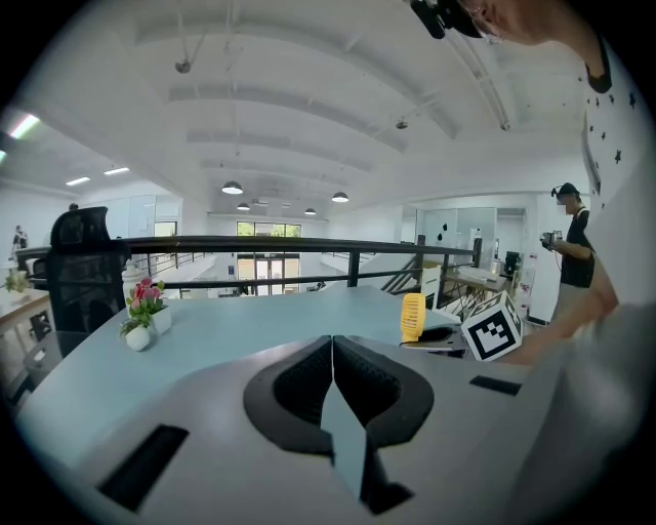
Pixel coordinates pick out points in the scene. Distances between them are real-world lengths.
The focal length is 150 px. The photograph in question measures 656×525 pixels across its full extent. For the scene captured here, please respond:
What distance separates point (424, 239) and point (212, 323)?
4.101m

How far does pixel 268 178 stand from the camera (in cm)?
485.5

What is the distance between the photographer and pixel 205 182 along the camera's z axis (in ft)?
13.089

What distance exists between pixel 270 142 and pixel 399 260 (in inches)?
169.80

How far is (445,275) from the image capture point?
5.246 ft

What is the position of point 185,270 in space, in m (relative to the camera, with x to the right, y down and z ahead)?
(-3.957, 0.255, 3.378)

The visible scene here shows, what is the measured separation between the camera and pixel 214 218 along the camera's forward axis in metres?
5.175

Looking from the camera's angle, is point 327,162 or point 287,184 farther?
point 287,184

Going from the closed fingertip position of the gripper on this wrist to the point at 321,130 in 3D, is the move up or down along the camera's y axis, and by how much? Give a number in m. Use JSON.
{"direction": "up", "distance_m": 3.116}

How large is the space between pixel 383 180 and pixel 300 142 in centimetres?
274.1

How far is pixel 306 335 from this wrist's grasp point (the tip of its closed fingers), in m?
0.341

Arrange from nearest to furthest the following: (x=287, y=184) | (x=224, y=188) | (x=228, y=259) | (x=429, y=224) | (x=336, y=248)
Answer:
(x=336, y=248), (x=224, y=188), (x=429, y=224), (x=287, y=184), (x=228, y=259)

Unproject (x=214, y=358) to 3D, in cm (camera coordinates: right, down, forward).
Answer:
(-25.5, 21.9, 26.7)

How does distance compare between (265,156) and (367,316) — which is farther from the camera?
(265,156)

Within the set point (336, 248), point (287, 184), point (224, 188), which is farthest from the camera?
point (287, 184)

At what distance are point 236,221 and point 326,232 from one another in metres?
3.731

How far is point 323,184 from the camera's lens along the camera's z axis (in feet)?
18.153

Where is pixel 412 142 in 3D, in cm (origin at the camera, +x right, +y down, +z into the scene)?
(207.1, -293.8, 299.1)

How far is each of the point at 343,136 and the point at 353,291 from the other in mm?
4025

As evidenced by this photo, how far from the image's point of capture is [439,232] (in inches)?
174.20

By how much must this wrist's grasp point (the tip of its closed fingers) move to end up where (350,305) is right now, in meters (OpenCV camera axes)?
(0.083, 0.133, 0.528)

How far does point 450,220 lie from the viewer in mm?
4070

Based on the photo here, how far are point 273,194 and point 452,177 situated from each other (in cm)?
582.6

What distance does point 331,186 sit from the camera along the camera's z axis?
18.571ft

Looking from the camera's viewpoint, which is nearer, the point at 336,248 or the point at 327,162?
the point at 336,248

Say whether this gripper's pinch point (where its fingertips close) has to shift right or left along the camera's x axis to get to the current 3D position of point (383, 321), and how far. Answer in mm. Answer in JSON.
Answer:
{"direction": "right", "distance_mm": 186}

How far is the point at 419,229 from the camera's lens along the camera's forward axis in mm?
4801
